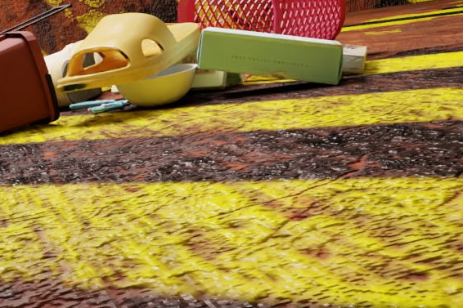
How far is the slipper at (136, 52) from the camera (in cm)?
94.6
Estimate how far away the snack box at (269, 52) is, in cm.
92.9
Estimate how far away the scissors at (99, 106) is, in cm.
101.0
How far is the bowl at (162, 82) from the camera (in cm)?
94.7
